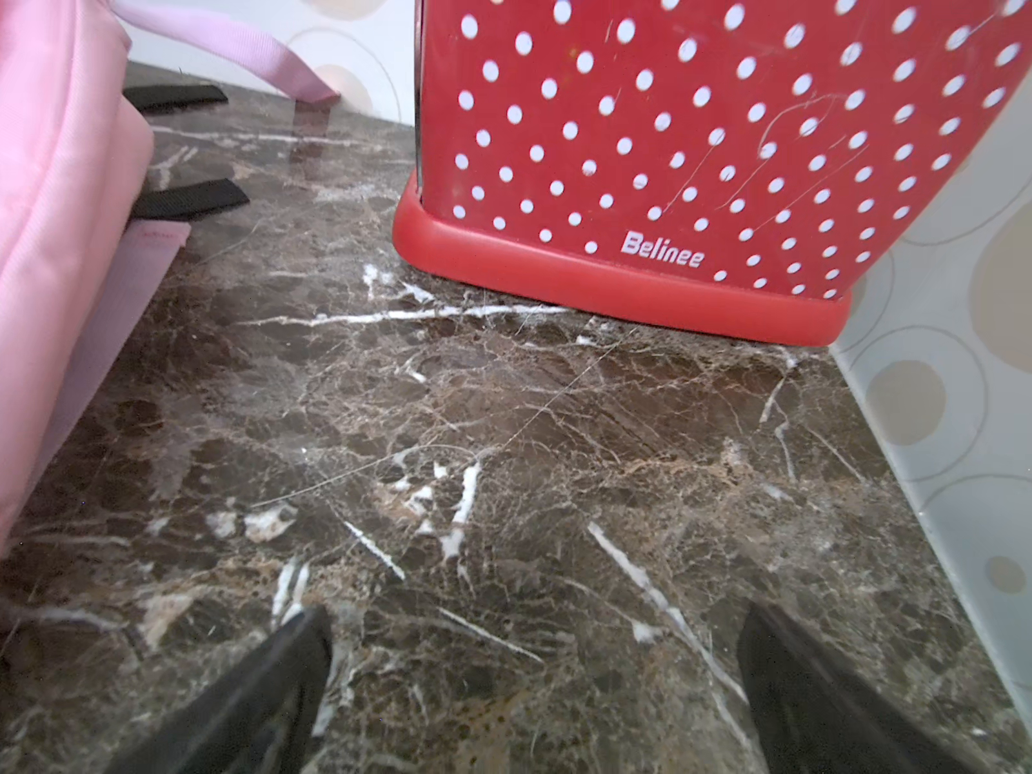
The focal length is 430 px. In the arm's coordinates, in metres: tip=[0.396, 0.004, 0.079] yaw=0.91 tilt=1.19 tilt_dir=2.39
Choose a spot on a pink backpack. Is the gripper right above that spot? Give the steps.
Pink backpack: pixel (33, 135)
Going straight down, the gripper lands at: (493, 686)
Error right in the image ≈ -0.172 m
Error up in the image ≈ 0.123 m
Image right, in the arm's axes = (cos(yaw), sin(yaw)) = (cos(0.91), sin(0.91)) = (0.614, 0.790)
Image up, in the arm's axes = (-sin(yaw), cos(yaw)) = (-0.790, 0.614)
Move = error right × image right + error up × image up = -0.172 × (0.614, 0.790) + 0.123 × (-0.790, 0.614) = (-0.203, -0.060) m
Target = tip + move = (0.396, 0.004) + (-0.203, -0.060) = (0.193, -0.056) m
Length of the move = √((-0.203)² + (-0.060)²) = 0.212 m
Lined up (within 0.02 m)? 0.212 ≥ 0.02, so no
